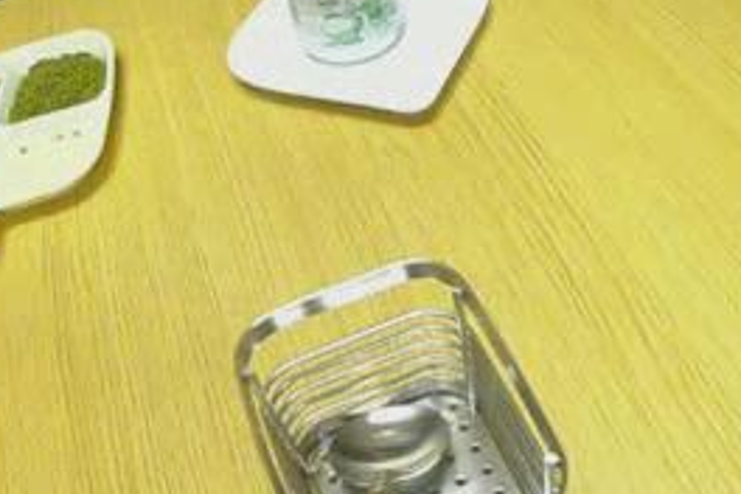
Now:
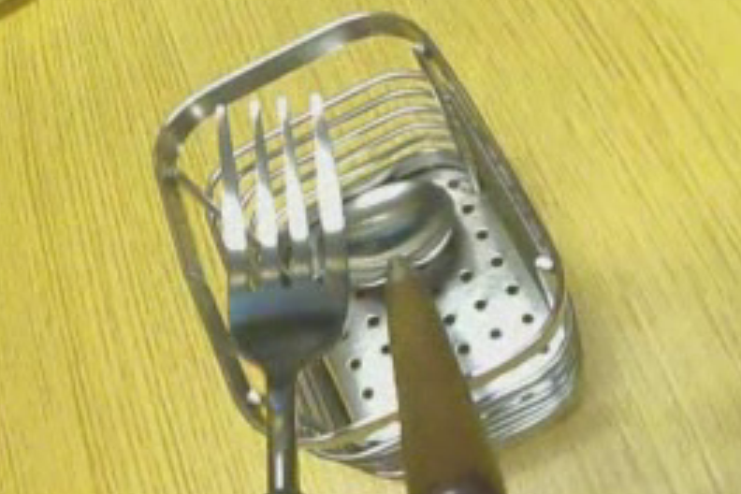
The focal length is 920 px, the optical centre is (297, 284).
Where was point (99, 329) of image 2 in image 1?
out of view
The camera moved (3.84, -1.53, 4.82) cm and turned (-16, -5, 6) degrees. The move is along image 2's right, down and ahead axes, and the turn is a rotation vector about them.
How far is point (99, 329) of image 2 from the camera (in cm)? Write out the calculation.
Same point in image 1: out of view, so can't triangulate
Estimated depth ≈ 32.9 cm
